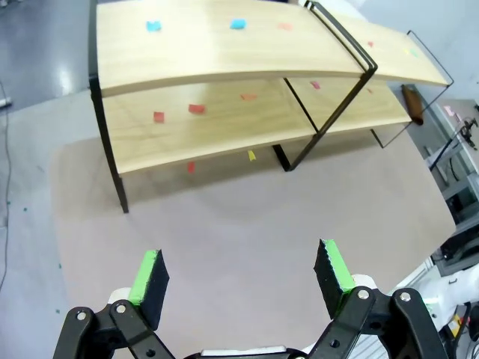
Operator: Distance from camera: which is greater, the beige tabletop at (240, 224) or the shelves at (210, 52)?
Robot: the beige tabletop
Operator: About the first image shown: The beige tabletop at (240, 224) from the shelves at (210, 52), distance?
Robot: roughly 0.380 meters
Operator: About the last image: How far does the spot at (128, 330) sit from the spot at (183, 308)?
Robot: roughly 0.447 meters
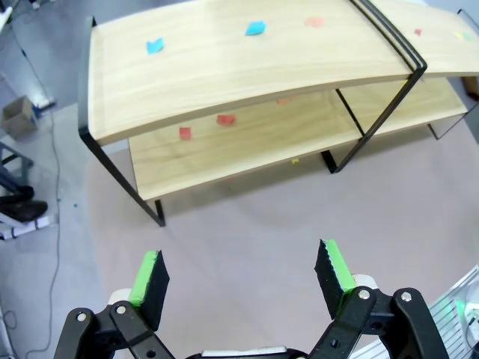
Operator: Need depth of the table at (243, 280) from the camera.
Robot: roughly 0.517 meters
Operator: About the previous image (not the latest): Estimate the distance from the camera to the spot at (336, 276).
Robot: roughly 0.107 meters
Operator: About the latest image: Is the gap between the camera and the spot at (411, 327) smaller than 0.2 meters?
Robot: yes
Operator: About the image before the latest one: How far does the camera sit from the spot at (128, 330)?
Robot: roughly 0.079 meters
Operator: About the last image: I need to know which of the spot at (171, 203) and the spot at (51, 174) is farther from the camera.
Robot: the spot at (51, 174)
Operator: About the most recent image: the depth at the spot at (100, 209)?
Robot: roughly 0.549 meters
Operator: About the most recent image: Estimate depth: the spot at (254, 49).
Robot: roughly 0.281 meters
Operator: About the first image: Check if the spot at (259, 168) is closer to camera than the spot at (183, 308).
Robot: no
